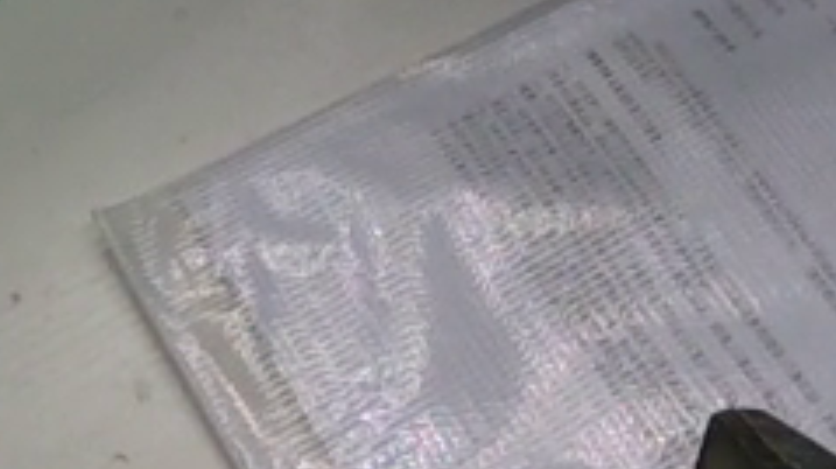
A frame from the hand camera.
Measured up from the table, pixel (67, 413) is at 0 cm.
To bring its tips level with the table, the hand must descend 21 cm.
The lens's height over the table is 35 cm.
